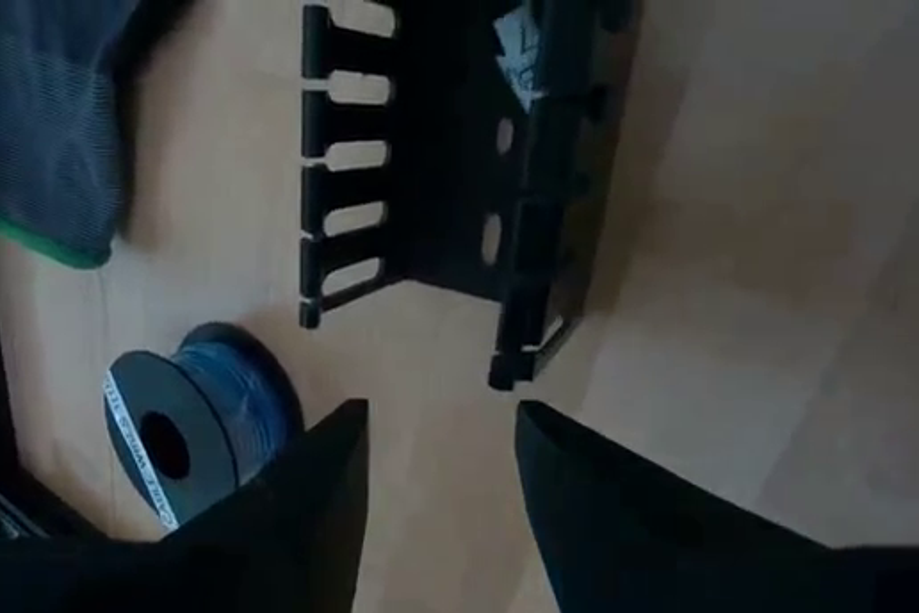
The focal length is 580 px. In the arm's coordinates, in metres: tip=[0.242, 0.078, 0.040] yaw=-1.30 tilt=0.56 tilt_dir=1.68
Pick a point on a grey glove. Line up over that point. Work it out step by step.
Grey glove: pixel (18, 123)
Spot straight below the gripper: (535, 356)
Gap right in the image ≈ -0.184 m
Gap up in the image ≈ 0.063 m
Image right, in the arm's axes = (cos(yaw), sin(yaw)) = (cos(-1.30), sin(-1.30)) = (0.267, -0.964)
Image up, in the arm's axes = (-sin(yaw), cos(yaw)) = (0.964, 0.267)
Move = gap right * image right + gap up * image up = -0.184 * (0.267, -0.964) + 0.063 * (0.964, 0.267) = (0.012, 0.194) m
Target = tip + move = (0.242, 0.078) + (0.012, 0.194) = (0.254, 0.272) m
Length of the move = sqrt(0.012^2 + 0.194^2) = 0.194 m
Lined up to begin with (within 0.02 m)? 0.194 >= 0.02, so no
